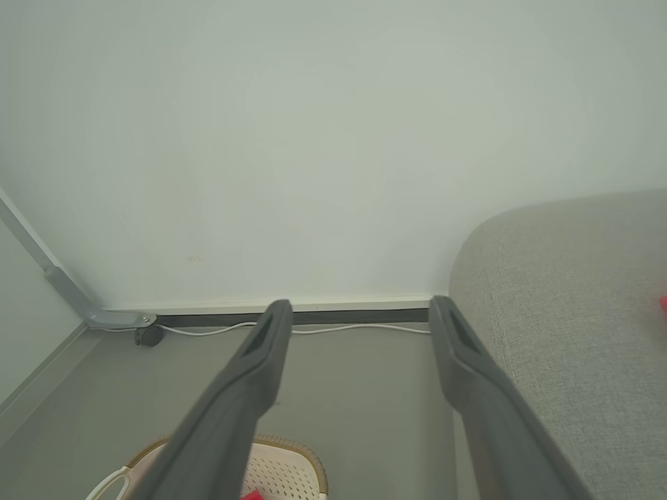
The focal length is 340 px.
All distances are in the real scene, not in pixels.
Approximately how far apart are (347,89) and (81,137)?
49.7cm

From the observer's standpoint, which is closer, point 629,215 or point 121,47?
point 629,215

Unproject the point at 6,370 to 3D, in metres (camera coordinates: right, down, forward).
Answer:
(-0.687, 0.253, 0.738)

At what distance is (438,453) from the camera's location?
20.05 inches

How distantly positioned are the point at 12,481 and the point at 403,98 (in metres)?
0.981

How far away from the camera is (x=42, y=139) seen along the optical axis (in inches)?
25.87

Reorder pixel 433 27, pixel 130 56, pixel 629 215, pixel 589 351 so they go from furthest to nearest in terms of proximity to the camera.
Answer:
pixel 130 56 → pixel 433 27 → pixel 629 215 → pixel 589 351

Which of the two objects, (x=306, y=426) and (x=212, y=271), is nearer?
(x=306, y=426)

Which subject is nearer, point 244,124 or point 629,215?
point 629,215

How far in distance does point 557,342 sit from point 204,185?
0.607 m

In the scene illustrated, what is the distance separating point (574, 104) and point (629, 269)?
0.966 ft

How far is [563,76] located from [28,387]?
45.78 inches

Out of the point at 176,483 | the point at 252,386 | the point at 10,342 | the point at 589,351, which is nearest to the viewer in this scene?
the point at 176,483

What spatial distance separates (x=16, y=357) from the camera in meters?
0.758

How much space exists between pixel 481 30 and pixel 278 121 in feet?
1.029

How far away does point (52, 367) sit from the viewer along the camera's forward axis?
827mm

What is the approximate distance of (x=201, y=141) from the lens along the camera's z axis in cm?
59.9

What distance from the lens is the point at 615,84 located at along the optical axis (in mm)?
423

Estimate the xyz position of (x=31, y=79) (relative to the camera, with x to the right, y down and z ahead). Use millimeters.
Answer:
(-507, -287, 586)

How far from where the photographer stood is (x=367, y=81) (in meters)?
0.488

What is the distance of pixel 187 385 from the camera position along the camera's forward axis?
0.746 meters

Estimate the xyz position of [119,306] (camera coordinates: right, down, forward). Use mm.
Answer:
(-566, 150, 938)

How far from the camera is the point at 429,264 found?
0.673 metres
